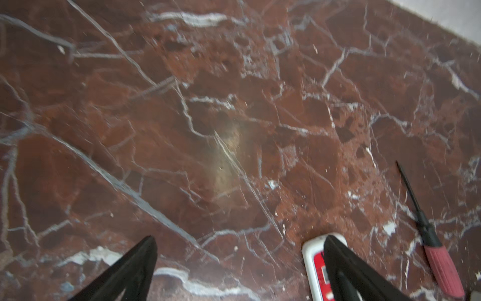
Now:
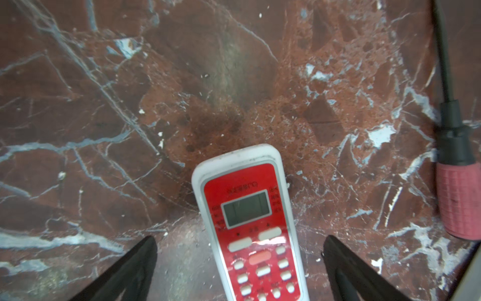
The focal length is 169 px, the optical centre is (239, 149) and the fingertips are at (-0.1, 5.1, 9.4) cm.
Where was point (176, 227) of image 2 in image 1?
[289, 284]
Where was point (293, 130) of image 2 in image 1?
[346, 224]
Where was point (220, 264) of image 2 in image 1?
out of view
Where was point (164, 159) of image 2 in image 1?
[284, 240]
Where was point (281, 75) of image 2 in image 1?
[337, 196]
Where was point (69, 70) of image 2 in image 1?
[247, 194]
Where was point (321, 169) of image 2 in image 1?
[362, 248]
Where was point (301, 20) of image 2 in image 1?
[343, 172]
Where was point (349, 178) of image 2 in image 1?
[378, 253]
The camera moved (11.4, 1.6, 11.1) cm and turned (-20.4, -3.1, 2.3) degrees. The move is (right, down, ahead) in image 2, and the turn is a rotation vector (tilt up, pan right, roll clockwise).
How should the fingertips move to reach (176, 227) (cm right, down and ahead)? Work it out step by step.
Same point in image 1: (289, 284)
Lens distortion: small
Corrected for the turn = (289, 284) rotated by (20.4, 3.1, -2.3) degrees = (293, 204)
Disparity in x = 293 − 176 = 117 px
Pixels from centre = 293 − 239 = 54 px
Depth = (focal length × move right − pixels from centre × move ahead) ÷ disparity = (169 × 11.4 − 54 × 11.1) ÷ 117 = (1926.6 − 599.4) ÷ 117 = 1327.2 ÷ 117 = 11.3 cm
Right of the camera ≈ -4.3 cm
Down from the camera ≈ 4.9 cm
From the fingertips = (right, down, depth) − fingertips = (-4.3, 4.9, 11.3) − (-0.1, 5.1, 9.4) = (-4.2, -0.2, 1.9) cm
Between the fingers? no
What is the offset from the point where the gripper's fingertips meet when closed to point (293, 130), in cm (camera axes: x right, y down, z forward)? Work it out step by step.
Same point in image 1: (346, 224)
Lens distortion: small
Corrected for the turn = (346, 224) rotated by (20.4, 3.1, -2.3) degrees = (351, 157)
Disparity in x = 351 − 293 = 58 px
Pixels from centre = 351 − 239 = 112 px
Depth = (focal length × move right − pixels from centre × move ahead) ÷ disparity = (169 × 11.4 − 112 × 11.1) ÷ 58 = (1926.6 − 1243.2) ÷ 58 = 683.4 ÷ 58 = 11.8 cm
Right of the camera = (x − centre x) × depth ÷ focal length = (293 − 239) × 11.8 ÷ 169 = 3.8 cm
Down from the camera = (y − centre y) × depth ÷ focal length = (130 − 149) × 11.8 ÷ 169 = -1.3 cm
From the fingertips = (right, down, depth) − fingertips = (3.8, -1.3, 11.8) − (-0.1, 5.1, 9.4) = (3.9, -6.4, 2.4) cm
Between the fingers? no
